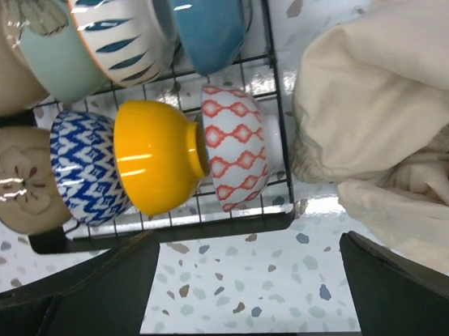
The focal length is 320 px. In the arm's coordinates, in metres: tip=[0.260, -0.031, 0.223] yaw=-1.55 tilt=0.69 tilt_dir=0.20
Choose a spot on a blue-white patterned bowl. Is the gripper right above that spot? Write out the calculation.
Blue-white patterned bowl: pixel (91, 189)
Spot straight below the gripper: (277, 181)
Gap right in the image ≈ -0.154 m
Gap up in the image ≈ 0.002 m
Image right, in the arm's axes = (cos(yaw), sin(yaw)) = (cos(-1.55), sin(-1.55)) = (0.021, -1.000)
Image up, in the arm's axes = (-sin(yaw), cos(yaw)) = (1.000, 0.021)
Move = gap right × image right + gap up × image up = -0.154 × (0.021, -1.000) + 0.002 × (1.000, 0.021) = (-0.001, 0.154) m
New position = tip + move = (0.260, -0.031) + (-0.001, 0.154) = (0.259, 0.123) m
Distance to move = √((-0.001)² + 0.154²) = 0.154 m
Lined up (within 0.02 m)? 0.154 ≥ 0.02, so no
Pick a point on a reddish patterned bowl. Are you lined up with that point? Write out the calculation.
Reddish patterned bowl: pixel (243, 143)
Spot straight below the gripper: (277, 181)
Gap right in the image ≈ -0.020 m
Gap up in the image ≈ 0.040 m
Image right, in the arm's axes = (cos(yaw), sin(yaw)) = (cos(-1.55), sin(-1.55)) = (0.021, -1.000)
Image up, in the arm's axes = (-sin(yaw), cos(yaw)) = (1.000, 0.021)
Move = gap right × image right + gap up × image up = -0.020 × (0.021, -1.000) + 0.040 × (1.000, 0.021) = (0.040, 0.021) m
New position = tip + move = (0.260, -0.031) + (0.040, 0.021) = (0.300, -0.010) m
Distance to move = √(0.040² + 0.021²) = 0.045 m
Lined up (within 0.02 m)? 0.045 ≥ 0.02, so no
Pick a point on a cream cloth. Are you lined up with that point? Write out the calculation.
Cream cloth: pixel (399, 100)
Spot straight below the gripper: (277, 181)
Gap right in the image ≈ 0.103 m
Gap up in the image ≈ 0.075 m
Image right, in the arm's axes = (cos(yaw), sin(yaw)) = (cos(-1.55), sin(-1.55)) = (0.021, -1.000)
Image up, in the arm's axes = (-sin(yaw), cos(yaw)) = (1.000, 0.021)
Move = gap right × image right + gap up × image up = 0.103 × (0.021, -1.000) + 0.075 × (1.000, 0.021) = (0.077, -0.101) m
New position = tip + move = (0.260, -0.031) + (0.077, -0.101) = (0.337, -0.132) m
Distance to move = √(0.077² + (-0.101)²) = 0.127 m
Lined up (within 0.02 m)? 0.127 ≥ 0.02, so no
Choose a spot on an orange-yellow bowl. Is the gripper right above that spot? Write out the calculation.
Orange-yellow bowl: pixel (160, 154)
Spot straight below the gripper: (277, 181)
Gap right in the image ≈ -0.089 m
Gap up in the image ≈ 0.032 m
Image right, in the arm's axes = (cos(yaw), sin(yaw)) = (cos(-1.55), sin(-1.55)) = (0.021, -1.000)
Image up, in the arm's axes = (-sin(yaw), cos(yaw)) = (1.000, 0.021)
Move = gap right × image right + gap up × image up = -0.089 × (0.021, -1.000) + 0.032 × (1.000, 0.021) = (0.030, 0.090) m
New position = tip + move = (0.260, -0.031) + (0.030, 0.090) = (0.290, 0.059) m
Distance to move = √(0.030² + 0.090²) = 0.095 m
Lined up (within 0.02 m)? 0.095 ≥ 0.02, so no
